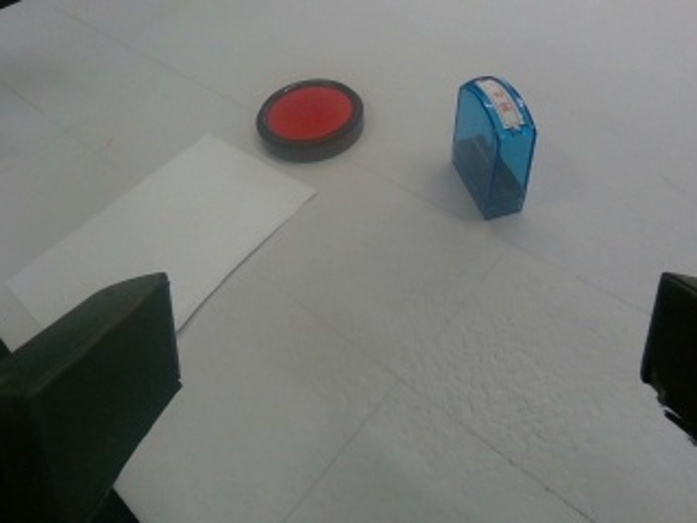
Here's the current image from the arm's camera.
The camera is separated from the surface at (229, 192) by 0.287 meters.
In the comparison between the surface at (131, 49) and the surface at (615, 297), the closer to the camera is the surface at (615, 297).
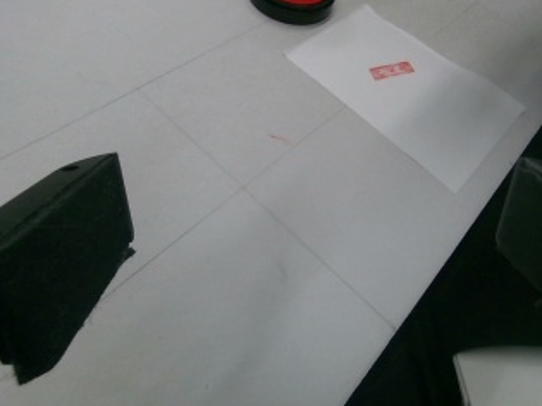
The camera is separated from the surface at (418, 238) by 0.209 meters.
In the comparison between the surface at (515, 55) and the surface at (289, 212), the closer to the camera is the surface at (289, 212).
